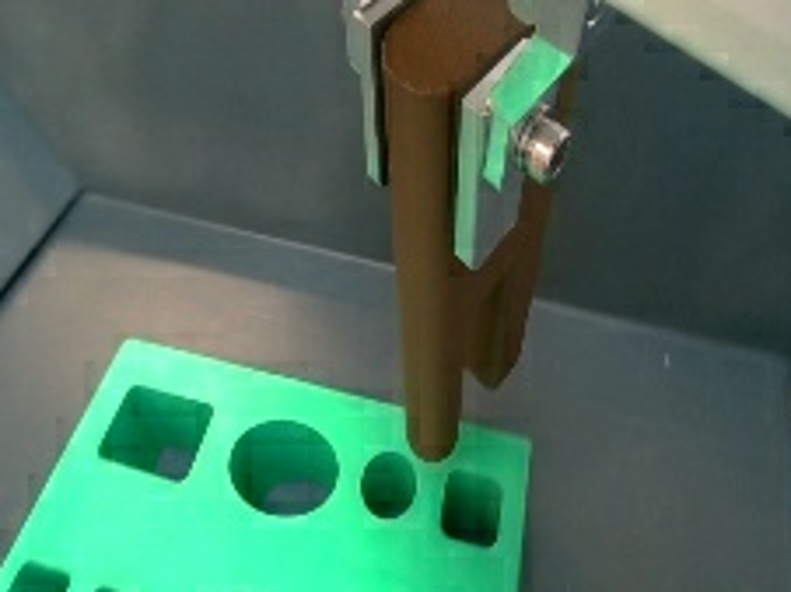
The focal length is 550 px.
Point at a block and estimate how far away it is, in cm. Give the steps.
Pixel: (197, 513)
Edges: (19, 542), (517, 584)
Apparent span = √((517 − 19)² + (584 − 542)²) = 500 px
Physical span ≈ 22.8 cm
Distance from the camera = focal length × physical span / apparent span = 550 × 22.8 / 500 = 25.1 cm
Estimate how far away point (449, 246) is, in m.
0.143
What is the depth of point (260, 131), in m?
0.375
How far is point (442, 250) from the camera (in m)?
0.143
